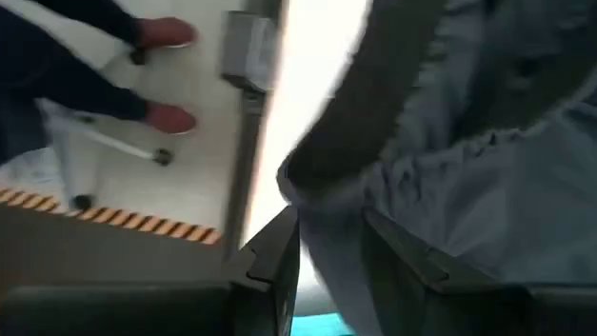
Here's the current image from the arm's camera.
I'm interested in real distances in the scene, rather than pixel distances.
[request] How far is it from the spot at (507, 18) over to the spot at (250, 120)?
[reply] 193mm.
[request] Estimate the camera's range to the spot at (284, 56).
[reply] 249mm.
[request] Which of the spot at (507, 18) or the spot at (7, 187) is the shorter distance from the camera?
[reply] The spot at (507, 18).
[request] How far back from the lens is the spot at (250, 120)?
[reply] 254mm.
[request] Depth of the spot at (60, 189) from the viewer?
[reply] 299mm.
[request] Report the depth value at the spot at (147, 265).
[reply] 289mm.
